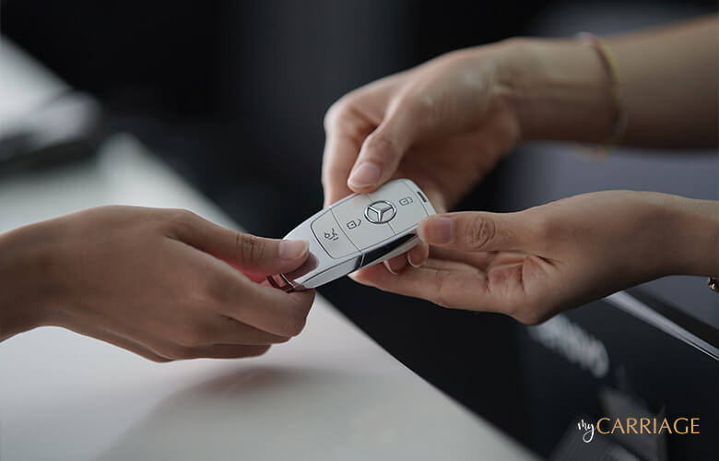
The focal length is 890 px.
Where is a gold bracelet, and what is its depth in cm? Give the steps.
Location: (613, 89)
Edges: (598, 37), (620, 141)
Size in the image = √((620 - 598)² + (141 - 37)²) = 106 px
Physical size ≈ 6.2 cm
Depth = focal length × physical size / size in the image = 890 × 6.2 / 106 = 52.1 cm
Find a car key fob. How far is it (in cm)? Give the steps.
Location: (358, 234)
Edges: (271, 282), (426, 195)
Size in the image = √((426 - 271)² + (282 - 195)²) = 178 px
Physical size ≈ 7.3 cm
Depth = focal length × physical size / size in the image = 890 × 7.3 / 178 = 36.5 cm
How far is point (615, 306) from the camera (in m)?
0.37
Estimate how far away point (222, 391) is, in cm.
37.3
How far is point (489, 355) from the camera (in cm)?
41.3
